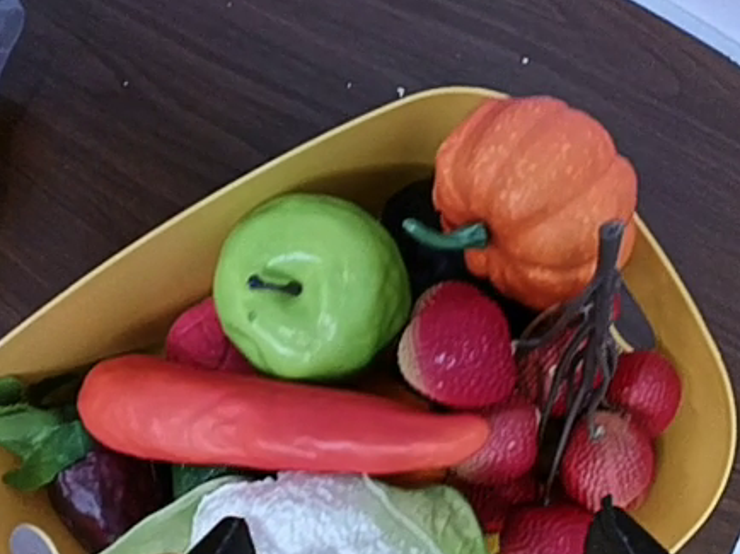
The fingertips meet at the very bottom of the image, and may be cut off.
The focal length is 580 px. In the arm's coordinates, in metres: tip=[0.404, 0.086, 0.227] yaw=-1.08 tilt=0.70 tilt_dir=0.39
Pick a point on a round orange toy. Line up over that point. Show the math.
Round orange toy: pixel (532, 174)
Going straight down, the gripper lands at: (396, 478)
Offset right in the picture: about 0.042 m
Offset up in the picture: about 0.093 m
Picture right, in the arm's axes = (cos(yaw), sin(yaw)) = (cos(-1.08), sin(-1.08)) = (0.471, -0.882)
Picture up, in the arm's axes = (-sin(yaw), cos(yaw)) = (0.882, 0.471)
Move = offset right * picture right + offset up * picture up = 0.042 * (0.471, -0.882) + 0.093 * (0.882, 0.471) = (0.102, 0.007) m
Target = tip + move = (0.404, 0.086) + (0.102, 0.007) = (0.506, 0.093) m
Length of the move = sqrt(0.102^2 + 0.007^2) = 0.102 m
Lined up to begin with (within 0.02 m)? 0.102 >= 0.02, so no
